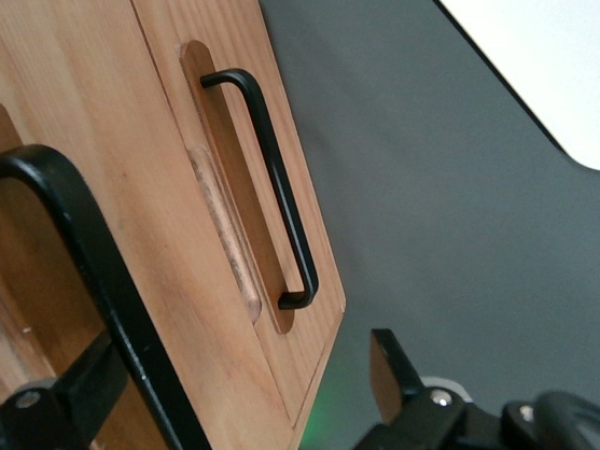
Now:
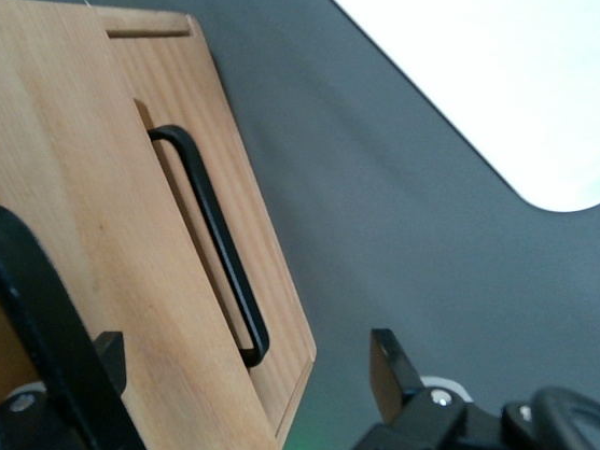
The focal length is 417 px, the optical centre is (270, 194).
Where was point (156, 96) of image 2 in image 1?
[216, 40]
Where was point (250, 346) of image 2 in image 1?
[301, 288]
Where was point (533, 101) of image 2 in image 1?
[590, 57]
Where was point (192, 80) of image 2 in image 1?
[244, 27]
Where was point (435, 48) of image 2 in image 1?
[494, 1]
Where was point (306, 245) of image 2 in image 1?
[343, 199]
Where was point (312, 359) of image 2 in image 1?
[343, 310]
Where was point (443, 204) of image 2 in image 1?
[486, 160]
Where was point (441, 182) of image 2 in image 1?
[486, 138]
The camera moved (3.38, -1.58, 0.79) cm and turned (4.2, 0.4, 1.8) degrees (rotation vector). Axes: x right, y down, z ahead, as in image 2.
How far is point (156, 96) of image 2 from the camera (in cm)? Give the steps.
Same point in image 1: (216, 40)
Lens distortion: small
Without the rotation = (216, 40) rotated by (-4.2, -0.4, -1.8) degrees = (210, 76)
Shift in x = 210 - 156 = 54 px
Pixels from centre = 210 - 270 = -60 px
Depth = (focal length · move right - pixels from centre · move ahead) / shift = (417 · 3.38 - (-60) · 0.79) / 54 = (1409.46 - (-47.4)) / 54 = 1456.86 / 54 = 27.0 cm
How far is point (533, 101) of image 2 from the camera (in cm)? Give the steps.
Same point in image 1: (590, 57)
Lens distortion: small
Without the rotation = (590, 57) rotated by (-4.2, -0.4, -1.8) degrees = (575, 81)
Shift in x = 575 - 533 = 42 px
Pixels from centre = 575 - 270 = 305 px
Depth = (focal length · move right - pixels from centre · move ahead) / shift = (417 · 3.38 - 305 · 0.79) / 42 = (1409.46 - 240.95) / 42 = 1168.51 / 42 = 27.8 cm
